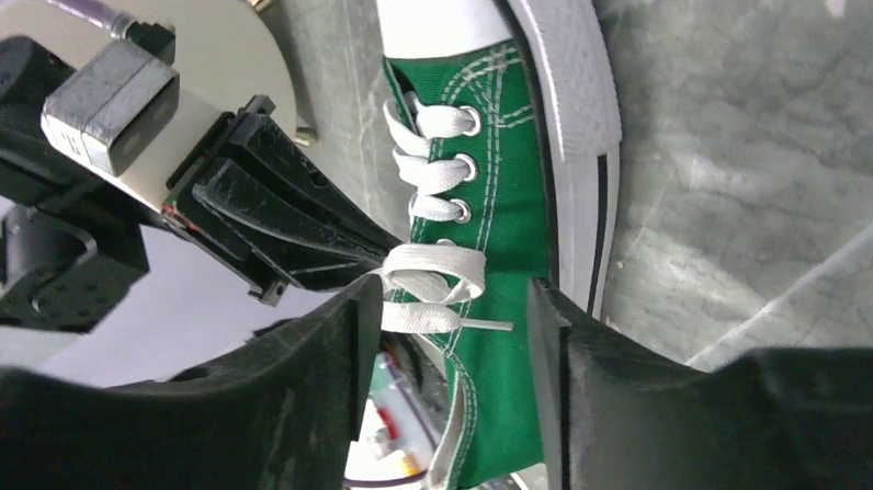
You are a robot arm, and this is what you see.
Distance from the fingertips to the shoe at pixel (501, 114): 5.4 centimetres.
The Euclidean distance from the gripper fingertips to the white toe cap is 7.8 centimetres.
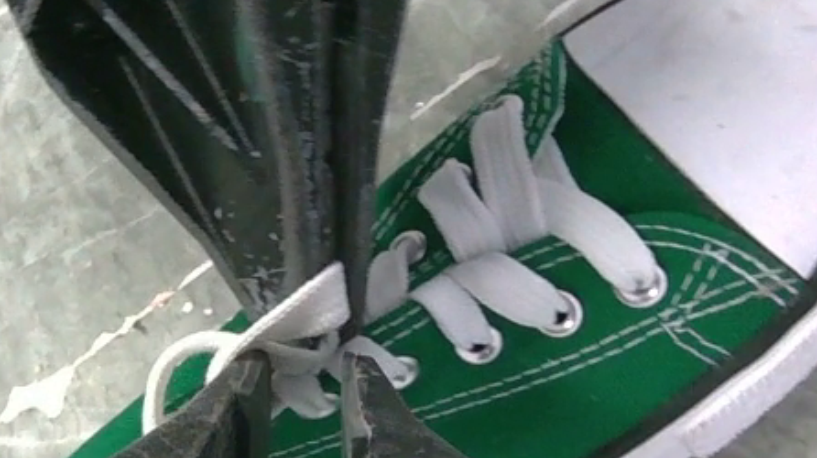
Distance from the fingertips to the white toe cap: 10.2 centimetres.
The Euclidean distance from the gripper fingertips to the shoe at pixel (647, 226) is 7.1 centimetres.
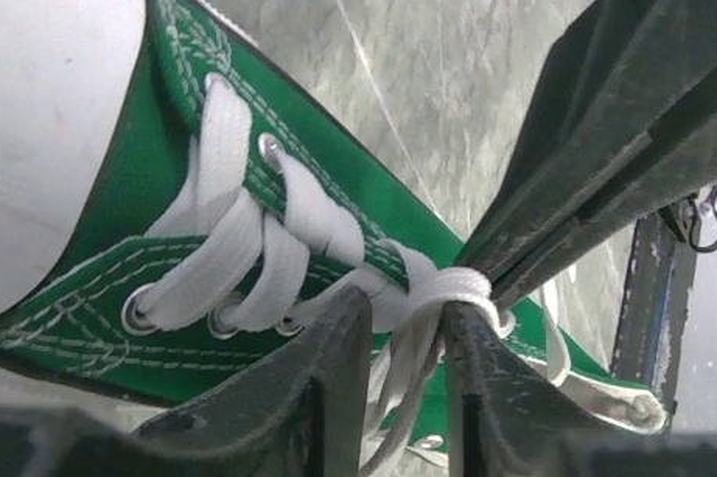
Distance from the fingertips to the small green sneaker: 6.8 centimetres.
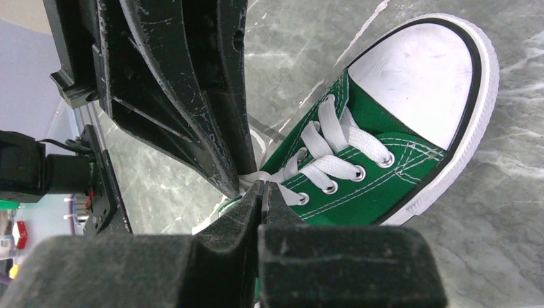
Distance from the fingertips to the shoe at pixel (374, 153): 6.0 centimetres.
